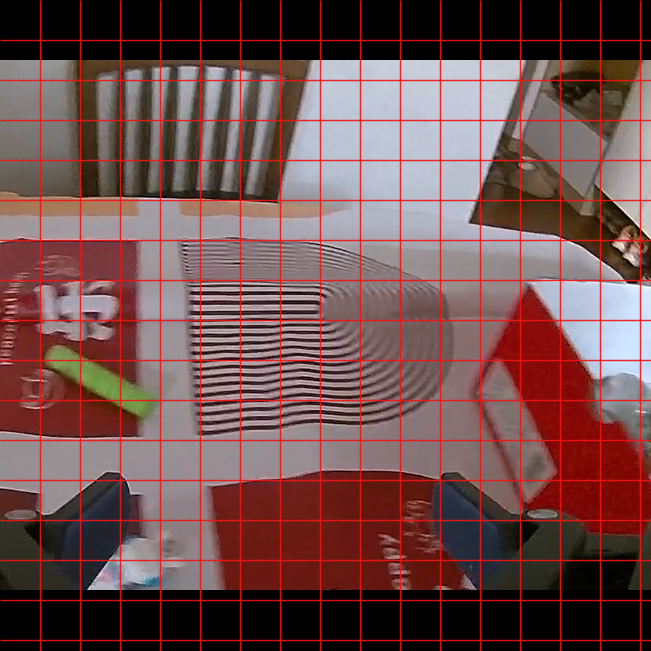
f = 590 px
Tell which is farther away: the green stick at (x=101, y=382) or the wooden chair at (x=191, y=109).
wooden chair

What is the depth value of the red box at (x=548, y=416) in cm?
36.0

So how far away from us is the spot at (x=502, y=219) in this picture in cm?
246.3

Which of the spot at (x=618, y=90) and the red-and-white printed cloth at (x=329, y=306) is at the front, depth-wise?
red-and-white printed cloth at (x=329, y=306)

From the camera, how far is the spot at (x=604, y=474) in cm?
30.4

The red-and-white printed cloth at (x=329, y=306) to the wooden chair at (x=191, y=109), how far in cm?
82.1

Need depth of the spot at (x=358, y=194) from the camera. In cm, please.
139.1

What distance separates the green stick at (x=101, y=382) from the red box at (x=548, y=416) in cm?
29.2

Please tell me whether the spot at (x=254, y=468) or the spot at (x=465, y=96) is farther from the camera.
spot at (x=465, y=96)

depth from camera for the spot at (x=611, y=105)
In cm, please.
255.6

